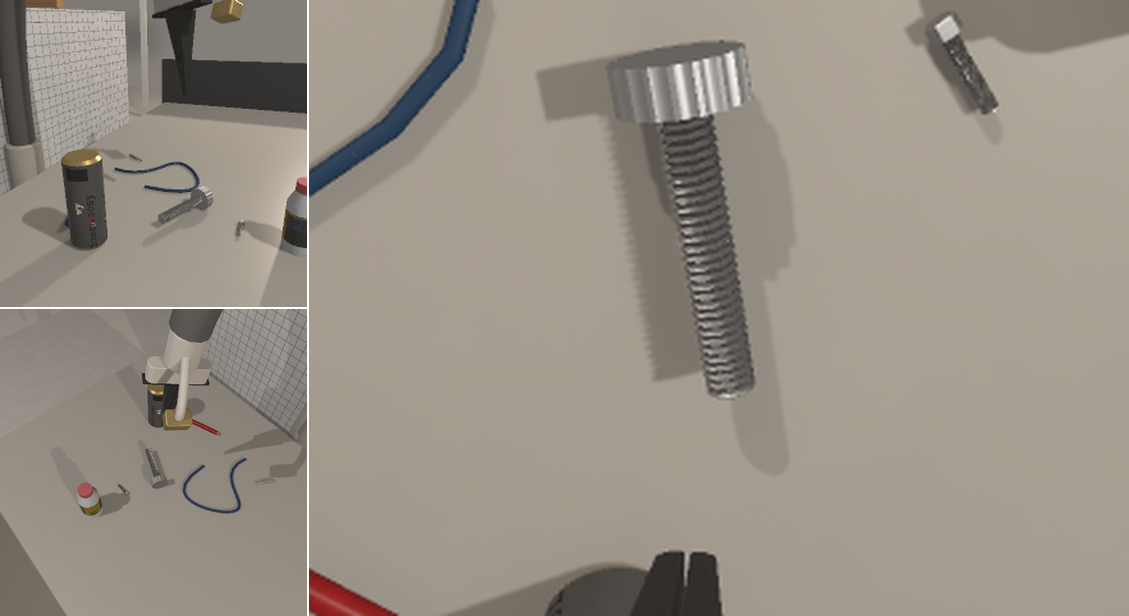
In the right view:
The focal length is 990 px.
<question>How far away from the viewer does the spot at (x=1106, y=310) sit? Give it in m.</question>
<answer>0.333</answer>
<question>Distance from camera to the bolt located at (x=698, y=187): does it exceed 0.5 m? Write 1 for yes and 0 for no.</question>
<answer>0</answer>
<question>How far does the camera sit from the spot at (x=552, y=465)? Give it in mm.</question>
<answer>336</answer>
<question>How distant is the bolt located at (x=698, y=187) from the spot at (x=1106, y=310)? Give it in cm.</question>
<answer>15.2</answer>
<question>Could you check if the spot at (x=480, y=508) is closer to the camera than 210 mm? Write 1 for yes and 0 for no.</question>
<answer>0</answer>
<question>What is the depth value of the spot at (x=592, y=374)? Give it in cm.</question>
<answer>32.5</answer>
